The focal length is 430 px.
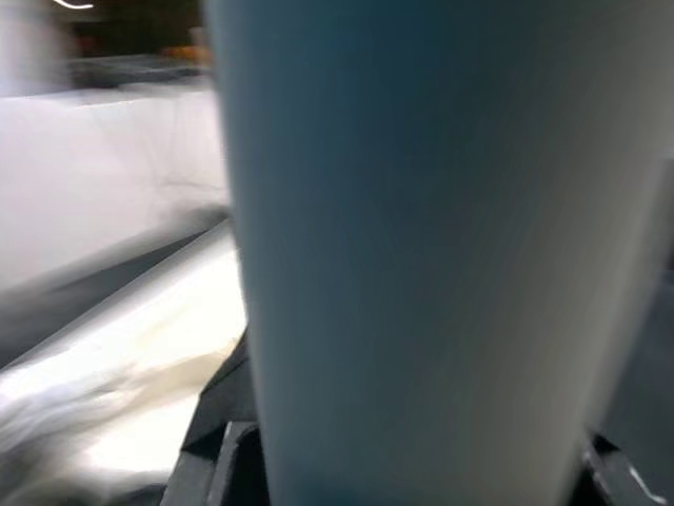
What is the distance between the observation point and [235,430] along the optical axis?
66 mm

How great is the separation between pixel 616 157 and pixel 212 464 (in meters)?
0.07

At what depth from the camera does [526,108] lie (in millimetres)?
40

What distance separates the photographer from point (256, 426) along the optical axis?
0.215 ft

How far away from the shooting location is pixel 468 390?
0.175 feet

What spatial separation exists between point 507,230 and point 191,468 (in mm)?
55

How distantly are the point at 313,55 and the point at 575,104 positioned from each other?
26 mm

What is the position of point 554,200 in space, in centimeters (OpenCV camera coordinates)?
(2.3, -0.5, 4.4)

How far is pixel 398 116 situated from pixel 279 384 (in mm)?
40

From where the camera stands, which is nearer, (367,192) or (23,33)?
(367,192)

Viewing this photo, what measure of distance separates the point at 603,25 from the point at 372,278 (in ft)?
0.11

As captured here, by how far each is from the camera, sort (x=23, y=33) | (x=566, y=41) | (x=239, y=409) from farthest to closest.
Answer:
(x=23, y=33) → (x=239, y=409) → (x=566, y=41)

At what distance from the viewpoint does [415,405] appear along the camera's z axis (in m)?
0.06

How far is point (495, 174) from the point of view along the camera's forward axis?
0.139ft

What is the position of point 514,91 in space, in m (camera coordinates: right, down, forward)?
(0.017, -0.015, 0.040)

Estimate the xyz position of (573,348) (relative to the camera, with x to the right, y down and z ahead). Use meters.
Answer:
(0.030, 0.013, 0.053)

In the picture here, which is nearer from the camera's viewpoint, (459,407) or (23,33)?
(459,407)

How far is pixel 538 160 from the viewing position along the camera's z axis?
42 millimetres

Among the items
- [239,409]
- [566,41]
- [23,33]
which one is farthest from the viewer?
[23,33]

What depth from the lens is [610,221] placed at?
0.153 feet

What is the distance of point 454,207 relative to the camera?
0.145ft

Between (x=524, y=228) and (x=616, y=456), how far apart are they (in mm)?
44

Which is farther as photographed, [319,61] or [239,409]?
[239,409]
